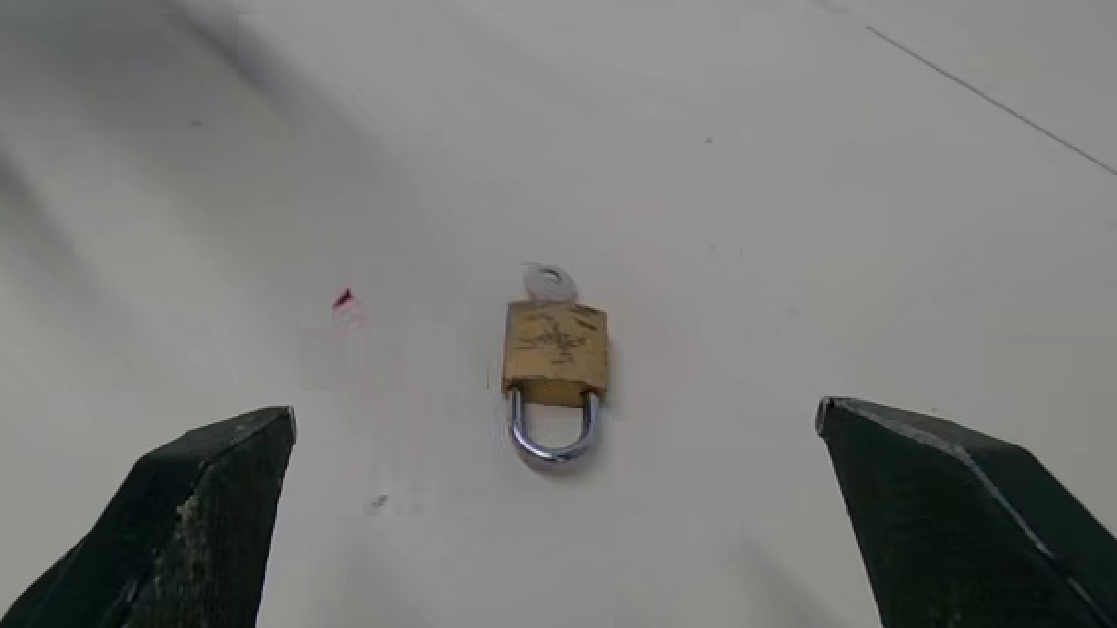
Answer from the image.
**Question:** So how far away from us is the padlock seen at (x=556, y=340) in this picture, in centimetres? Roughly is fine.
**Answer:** 17

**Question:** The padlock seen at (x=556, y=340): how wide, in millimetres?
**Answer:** 22

